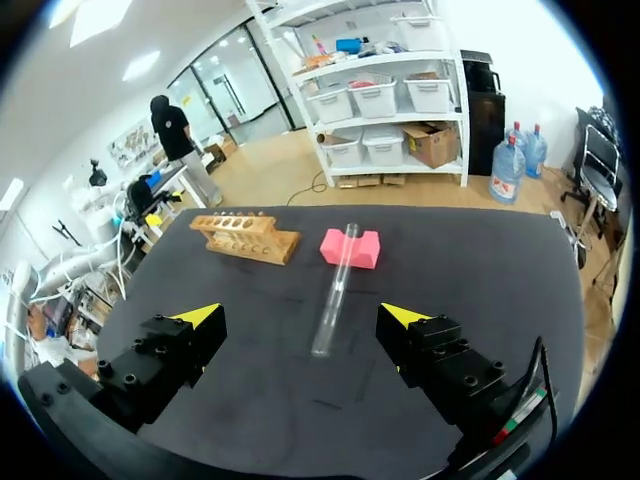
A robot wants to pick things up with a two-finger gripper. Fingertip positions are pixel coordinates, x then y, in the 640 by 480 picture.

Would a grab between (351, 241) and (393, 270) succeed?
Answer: No

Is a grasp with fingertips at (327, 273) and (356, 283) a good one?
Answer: Yes

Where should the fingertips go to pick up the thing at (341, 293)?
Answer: [[322, 258], [377, 266]]

